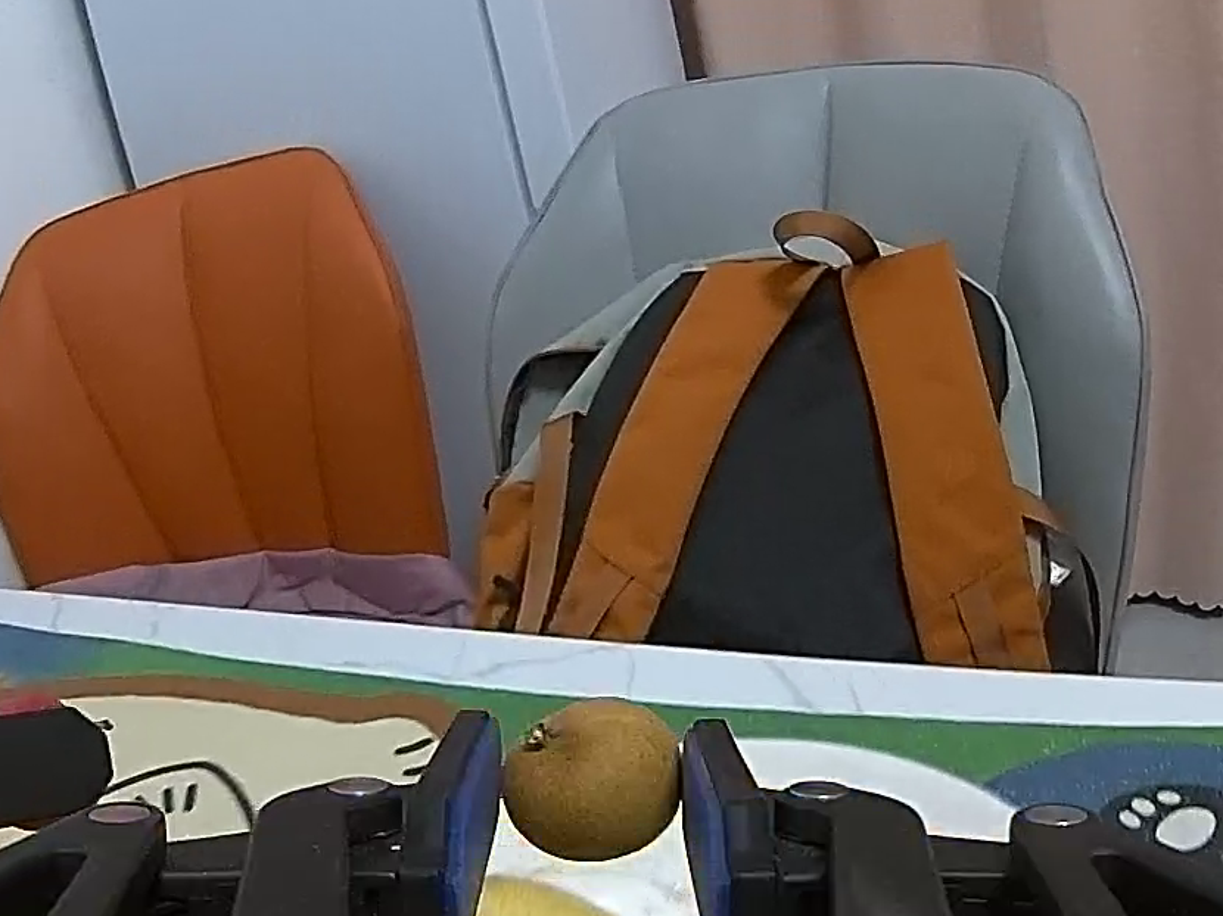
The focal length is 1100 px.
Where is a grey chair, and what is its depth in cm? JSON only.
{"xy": [861, 167], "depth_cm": 72.2}
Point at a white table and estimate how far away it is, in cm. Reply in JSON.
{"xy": [713, 660], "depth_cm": 41.7}
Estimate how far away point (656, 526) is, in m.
0.629
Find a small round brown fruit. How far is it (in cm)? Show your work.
Pixel: (588, 778)
Edge pixels: (591, 698), (591, 863)
Size in pixels = 863 - 698 = 165 px
Real size ≈ 2.0 cm
Depth = focal length · real size / size in pixels = 1100 · 2.0 / 165 = 13.3 cm
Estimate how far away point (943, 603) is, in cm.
56.0
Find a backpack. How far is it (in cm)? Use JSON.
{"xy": [787, 476], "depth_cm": 61.5}
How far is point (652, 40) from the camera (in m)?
1.227
